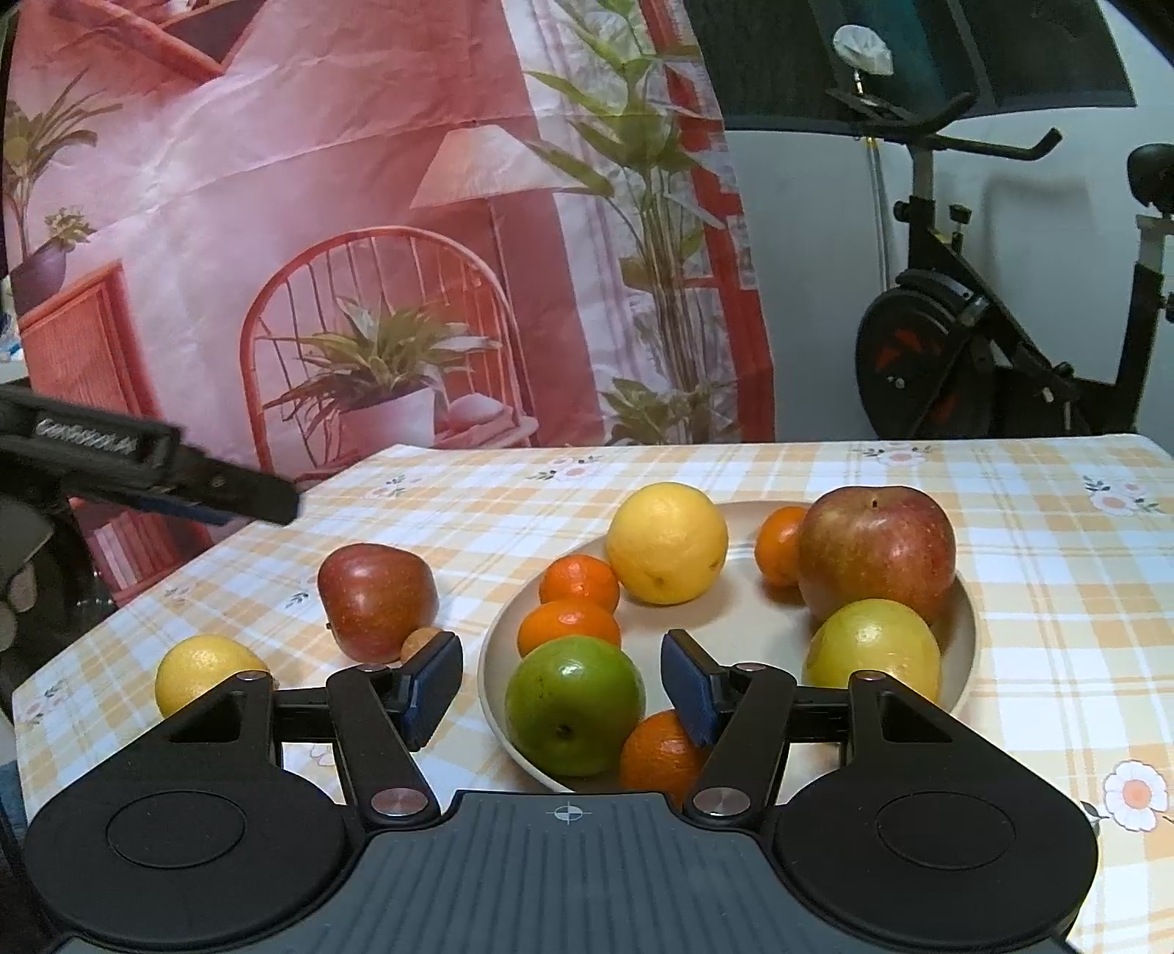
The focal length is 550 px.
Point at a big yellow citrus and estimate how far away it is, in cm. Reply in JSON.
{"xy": [668, 542], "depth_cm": 22.5}
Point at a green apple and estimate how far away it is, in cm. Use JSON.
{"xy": [574, 705], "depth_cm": 15.3}
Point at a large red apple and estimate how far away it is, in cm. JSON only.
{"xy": [877, 555], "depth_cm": 16.1}
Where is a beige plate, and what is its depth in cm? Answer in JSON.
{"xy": [961, 632], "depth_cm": 15.4}
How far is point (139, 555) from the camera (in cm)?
62.1
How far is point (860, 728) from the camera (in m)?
0.068
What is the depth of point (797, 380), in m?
1.401
